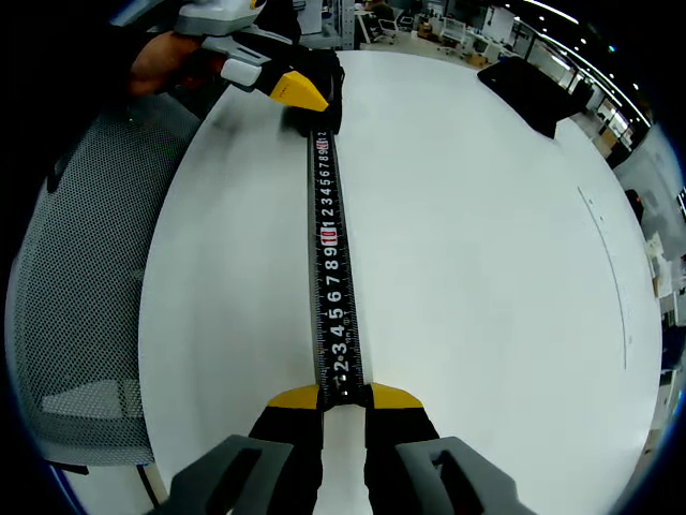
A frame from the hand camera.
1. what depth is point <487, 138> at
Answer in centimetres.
20 centimetres
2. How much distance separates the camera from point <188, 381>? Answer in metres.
0.13 metres
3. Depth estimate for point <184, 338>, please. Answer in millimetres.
137 millimetres
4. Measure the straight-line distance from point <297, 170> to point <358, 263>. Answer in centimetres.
10 centimetres
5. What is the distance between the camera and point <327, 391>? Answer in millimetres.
104 millimetres
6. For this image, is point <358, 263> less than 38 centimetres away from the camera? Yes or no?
yes
